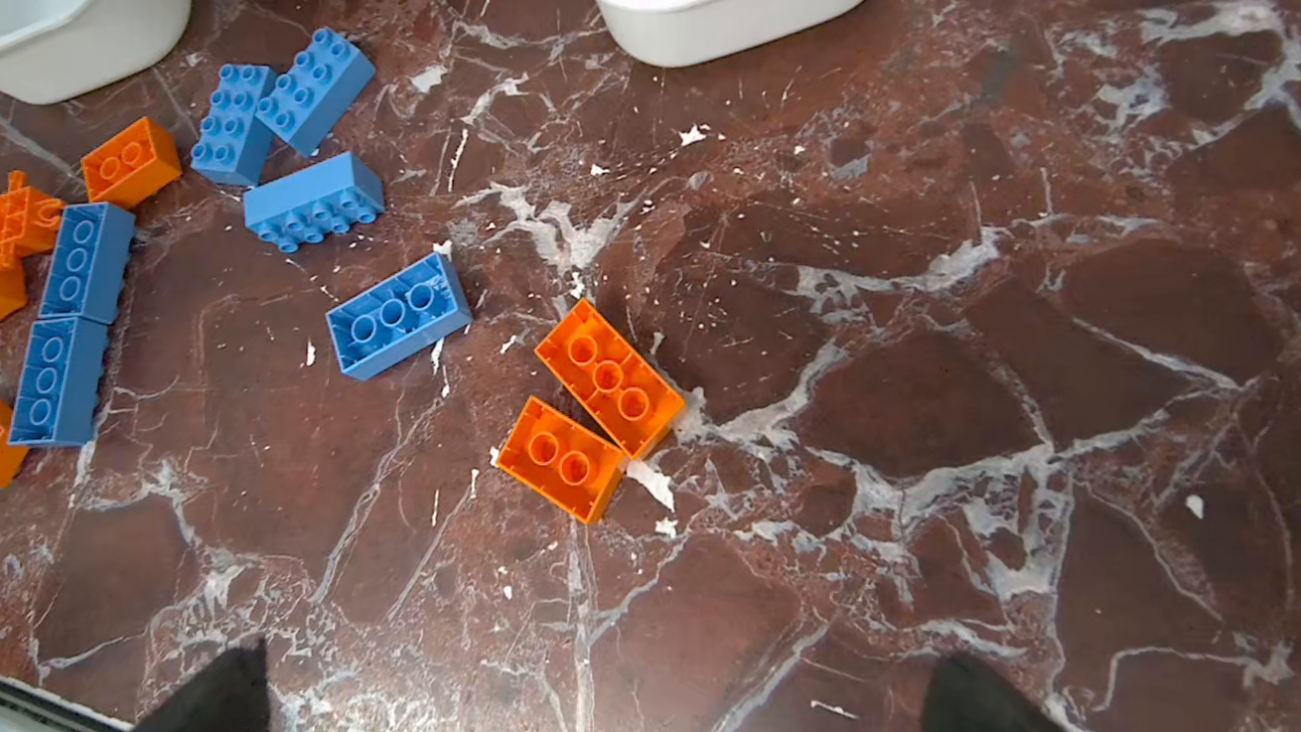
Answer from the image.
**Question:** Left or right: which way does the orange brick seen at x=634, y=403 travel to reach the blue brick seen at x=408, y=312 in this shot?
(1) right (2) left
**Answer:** (2)

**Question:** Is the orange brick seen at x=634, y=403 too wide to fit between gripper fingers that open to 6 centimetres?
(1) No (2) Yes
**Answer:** (1)

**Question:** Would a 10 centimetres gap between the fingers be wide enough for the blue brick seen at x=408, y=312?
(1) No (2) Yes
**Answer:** (2)

